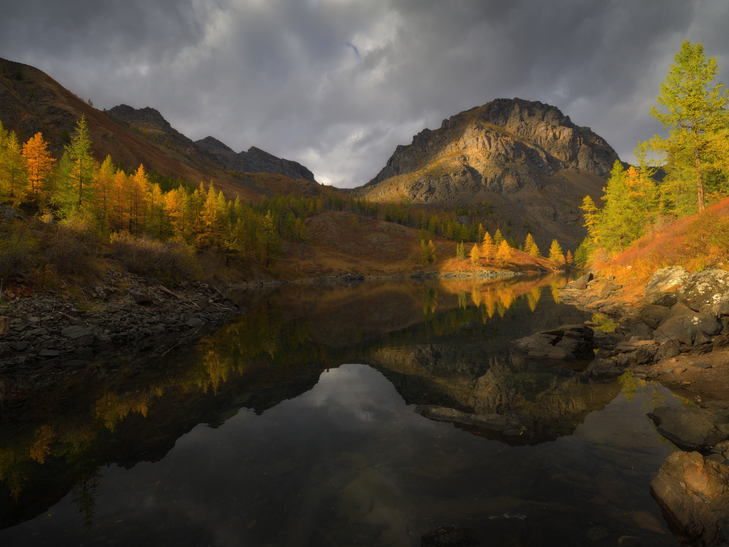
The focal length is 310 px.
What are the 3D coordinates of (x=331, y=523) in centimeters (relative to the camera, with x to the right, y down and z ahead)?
(-65, 501, 630)

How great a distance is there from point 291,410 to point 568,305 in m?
35.1

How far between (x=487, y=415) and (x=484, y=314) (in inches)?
906

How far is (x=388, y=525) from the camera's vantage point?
20.3 ft

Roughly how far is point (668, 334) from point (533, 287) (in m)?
49.8

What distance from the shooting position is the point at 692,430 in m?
8.29

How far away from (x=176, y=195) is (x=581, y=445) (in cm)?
6879

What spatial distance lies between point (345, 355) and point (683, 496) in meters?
16.1

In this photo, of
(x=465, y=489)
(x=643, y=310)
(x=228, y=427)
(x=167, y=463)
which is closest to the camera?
(x=465, y=489)

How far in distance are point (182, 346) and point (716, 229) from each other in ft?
116

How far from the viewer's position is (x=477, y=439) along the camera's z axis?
30.5 ft

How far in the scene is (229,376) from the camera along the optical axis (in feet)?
52.8

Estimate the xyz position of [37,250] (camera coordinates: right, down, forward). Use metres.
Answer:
(-24.12, -1.69, 23.70)

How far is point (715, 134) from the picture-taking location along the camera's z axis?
86.5 ft

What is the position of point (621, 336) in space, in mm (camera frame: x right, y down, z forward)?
(15650, 3874, 18794)

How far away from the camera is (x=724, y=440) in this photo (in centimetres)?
782

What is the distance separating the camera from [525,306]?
3655 cm

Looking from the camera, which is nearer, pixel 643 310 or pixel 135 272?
pixel 643 310

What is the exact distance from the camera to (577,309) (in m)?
32.3

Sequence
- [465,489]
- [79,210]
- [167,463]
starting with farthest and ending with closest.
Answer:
[79,210] > [167,463] > [465,489]

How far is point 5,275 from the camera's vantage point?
20503mm

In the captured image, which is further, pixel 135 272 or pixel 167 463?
pixel 135 272

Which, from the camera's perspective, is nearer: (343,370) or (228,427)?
(228,427)
